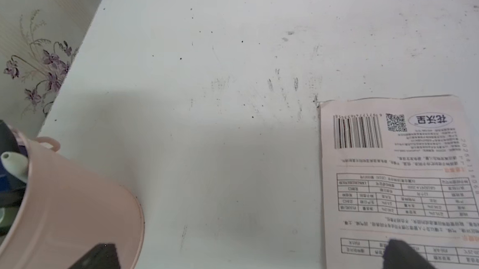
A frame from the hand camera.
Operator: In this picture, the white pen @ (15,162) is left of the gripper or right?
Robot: Left
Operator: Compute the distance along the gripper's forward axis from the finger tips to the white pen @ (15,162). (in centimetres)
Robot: 4.5 cm
